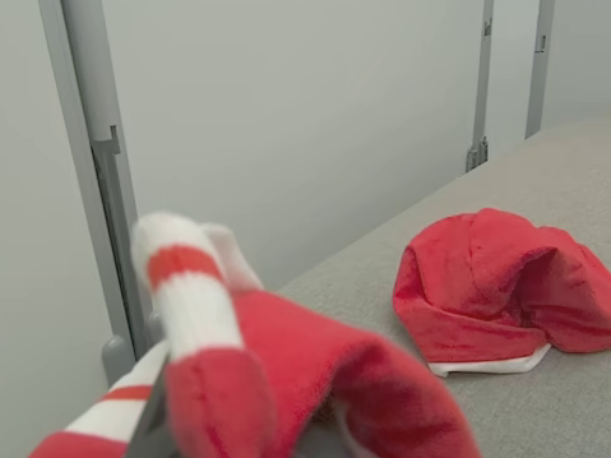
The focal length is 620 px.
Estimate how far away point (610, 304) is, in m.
0.45
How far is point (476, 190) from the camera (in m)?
0.80
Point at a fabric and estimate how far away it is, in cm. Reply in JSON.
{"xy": [510, 292], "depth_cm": 45.5}
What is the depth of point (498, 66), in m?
1.41
